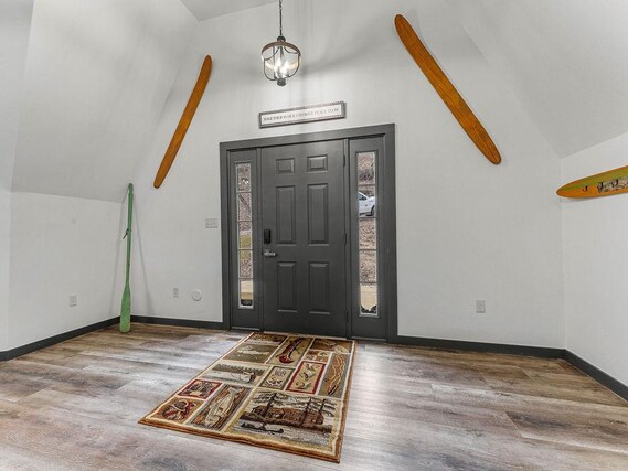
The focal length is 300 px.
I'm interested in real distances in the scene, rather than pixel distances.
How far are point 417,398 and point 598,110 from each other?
225 cm

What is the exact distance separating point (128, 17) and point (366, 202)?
2879mm

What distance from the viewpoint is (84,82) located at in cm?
265

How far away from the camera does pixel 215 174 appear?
343 cm

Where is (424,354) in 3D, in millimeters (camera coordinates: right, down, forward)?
(989, 1077, 2764)

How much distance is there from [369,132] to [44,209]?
3343 mm

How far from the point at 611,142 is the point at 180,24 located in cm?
410

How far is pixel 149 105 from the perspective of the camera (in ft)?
11.1

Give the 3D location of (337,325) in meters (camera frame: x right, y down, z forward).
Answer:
(0.23, 0.94, 3.15)

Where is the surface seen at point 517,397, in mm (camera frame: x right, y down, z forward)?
(1335, 1072, 2050)

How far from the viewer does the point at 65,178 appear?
2985 mm

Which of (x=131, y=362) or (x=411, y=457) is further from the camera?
(x=131, y=362)

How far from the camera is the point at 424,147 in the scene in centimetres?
291

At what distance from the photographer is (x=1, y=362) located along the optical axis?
2525mm

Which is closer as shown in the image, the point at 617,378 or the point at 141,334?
the point at 617,378

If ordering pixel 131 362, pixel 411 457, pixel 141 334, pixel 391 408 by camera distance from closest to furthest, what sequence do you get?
pixel 411 457 < pixel 391 408 < pixel 131 362 < pixel 141 334

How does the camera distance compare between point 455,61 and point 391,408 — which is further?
point 455,61

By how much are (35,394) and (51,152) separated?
2072mm

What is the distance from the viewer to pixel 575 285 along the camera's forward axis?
2.56 metres

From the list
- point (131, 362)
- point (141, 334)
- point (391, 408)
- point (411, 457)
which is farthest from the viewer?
point (141, 334)

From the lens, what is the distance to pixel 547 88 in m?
2.35

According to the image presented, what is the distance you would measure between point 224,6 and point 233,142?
1.49m

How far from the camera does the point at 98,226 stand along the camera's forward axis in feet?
11.4
